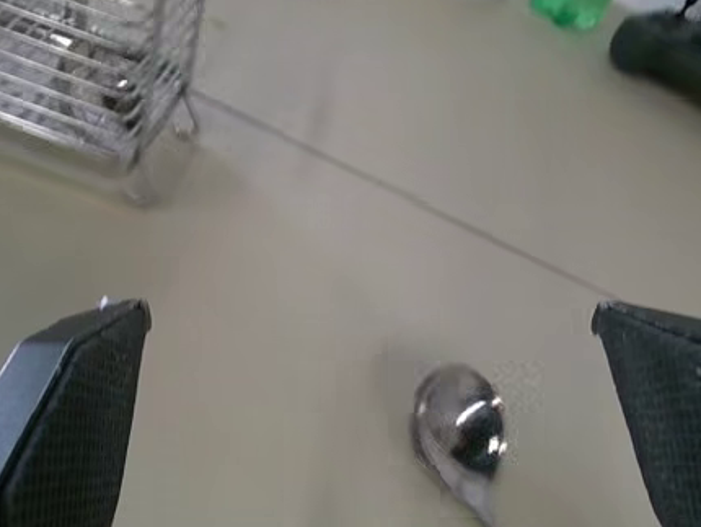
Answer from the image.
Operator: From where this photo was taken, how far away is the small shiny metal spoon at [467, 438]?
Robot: 0.259 metres.
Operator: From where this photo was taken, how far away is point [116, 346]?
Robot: 0.085 metres.
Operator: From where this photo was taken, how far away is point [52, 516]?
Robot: 0.062 metres.
